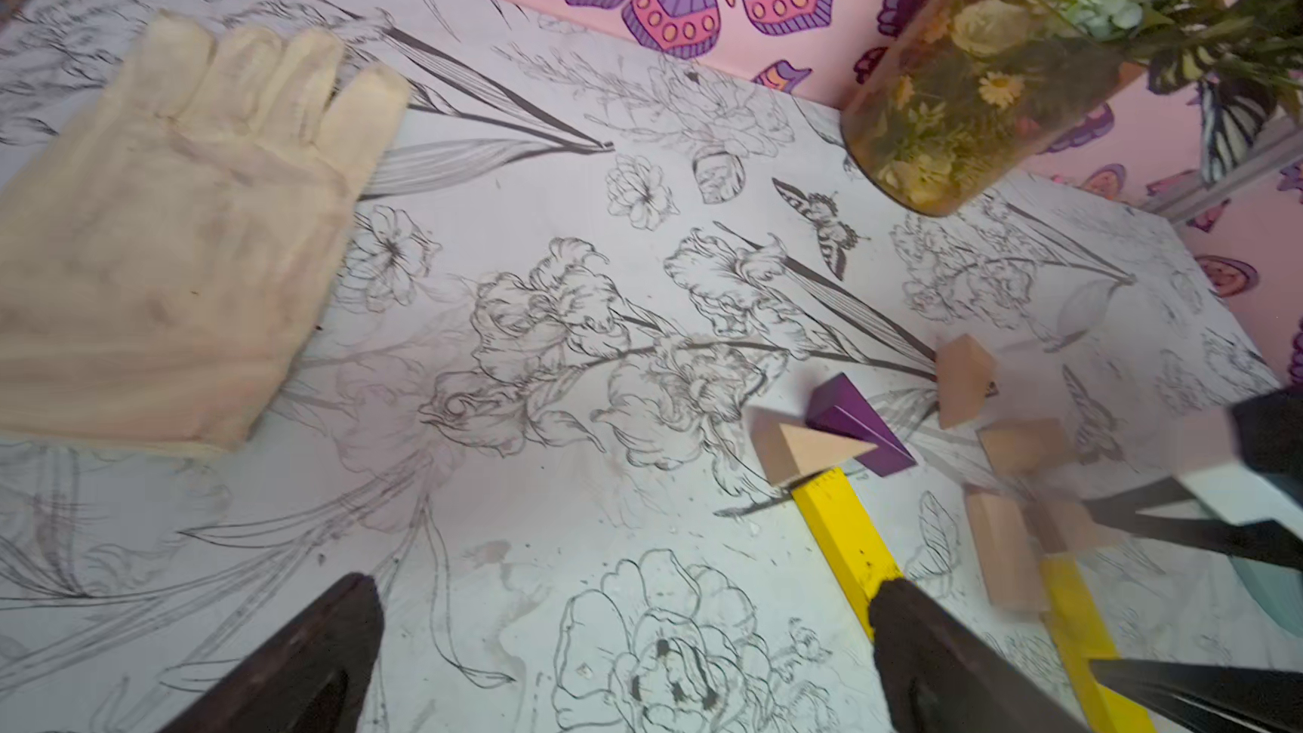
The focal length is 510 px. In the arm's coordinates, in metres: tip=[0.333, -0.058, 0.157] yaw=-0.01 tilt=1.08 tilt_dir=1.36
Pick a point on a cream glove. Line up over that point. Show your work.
Cream glove: pixel (126, 300)
Where the gripper would land: (507, 640)
Offset right in the picture ≈ -0.179 m
Offset up in the picture ≈ 0.116 m
Picture right, in the arm's axes = (cos(yaw), sin(yaw)) = (cos(-0.01), sin(-0.01)) = (1.000, -0.010)
Picture up, in the arm's axes = (-sin(yaw), cos(yaw)) = (0.010, 1.000)
Move = offset right × picture right + offset up × picture up = -0.179 × (1.000, -0.010) + 0.116 × (0.010, 1.000) = (-0.178, 0.118) m
New position = tip + move = (0.333, -0.058) + (-0.178, 0.118) = (0.155, 0.060) m
Distance to move = √((-0.178)² + 0.118²) = 0.214 m
Lined up before the move (within 0.02 m)? 0.214 ≥ 0.02, so no
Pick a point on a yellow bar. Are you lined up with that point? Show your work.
Yellow bar: pixel (860, 561)
Where the gripper would land: (507, 640)
Offset right in the picture ≈ 0.179 m
Offset up in the picture ≈ 0.034 m
Picture right, in the arm's axes = (cos(yaw), sin(yaw)) = (cos(-0.01), sin(-0.01)) = (1.000, -0.010)
Picture up, in the arm's axes = (-sin(yaw), cos(yaw)) = (0.010, 1.000)
Move = offset right × picture right + offset up × picture up = 0.179 × (1.000, -0.010) + 0.034 × (0.010, 1.000) = (0.179, 0.032) m
New position = tip + move = (0.333, -0.058) + (0.179, 0.032) = (0.512, -0.026) m
Distance to move = √(0.179² + 0.032²) = 0.182 m
Lined up (within 0.02 m)? 0.182 ≥ 0.02, so no
